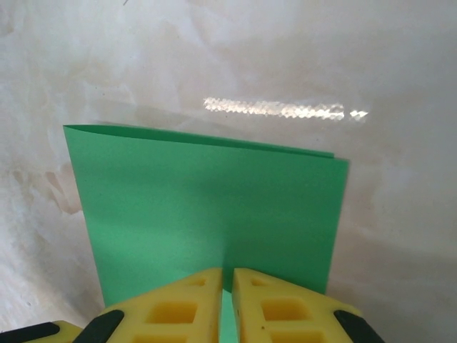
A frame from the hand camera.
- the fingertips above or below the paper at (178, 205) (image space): below
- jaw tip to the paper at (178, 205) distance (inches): 1.2
